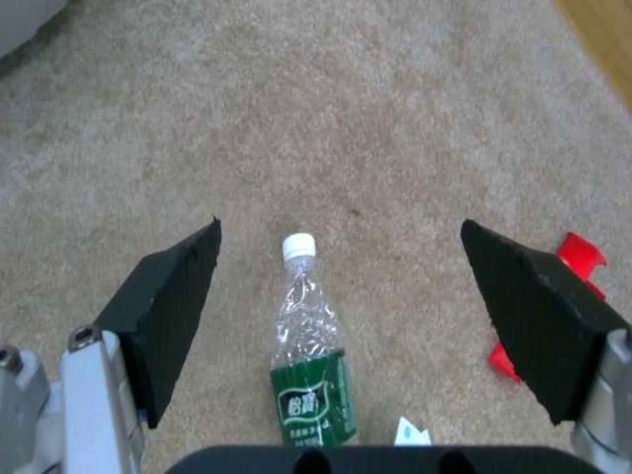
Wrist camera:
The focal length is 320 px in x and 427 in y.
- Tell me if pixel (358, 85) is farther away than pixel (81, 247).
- yep
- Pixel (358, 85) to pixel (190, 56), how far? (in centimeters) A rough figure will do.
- 21 cm
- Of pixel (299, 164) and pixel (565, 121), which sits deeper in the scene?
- pixel (565, 121)
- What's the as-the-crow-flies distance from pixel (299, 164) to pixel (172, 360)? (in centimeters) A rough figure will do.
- 29 cm
